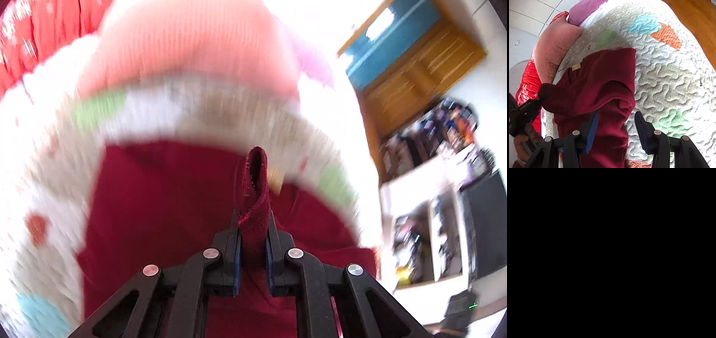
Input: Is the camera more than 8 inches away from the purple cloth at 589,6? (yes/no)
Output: yes
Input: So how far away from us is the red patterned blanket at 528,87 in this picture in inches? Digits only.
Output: 23.0
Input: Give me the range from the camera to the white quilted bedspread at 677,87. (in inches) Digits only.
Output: 6.5
